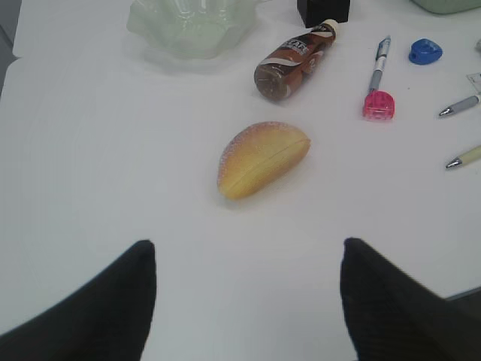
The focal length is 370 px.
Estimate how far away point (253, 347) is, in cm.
32.7
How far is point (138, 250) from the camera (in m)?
0.108
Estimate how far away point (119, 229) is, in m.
0.414
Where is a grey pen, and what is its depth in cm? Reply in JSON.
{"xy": [470, 101], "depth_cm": 47.0}
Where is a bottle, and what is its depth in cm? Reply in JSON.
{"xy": [279, 74], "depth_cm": 47.3}
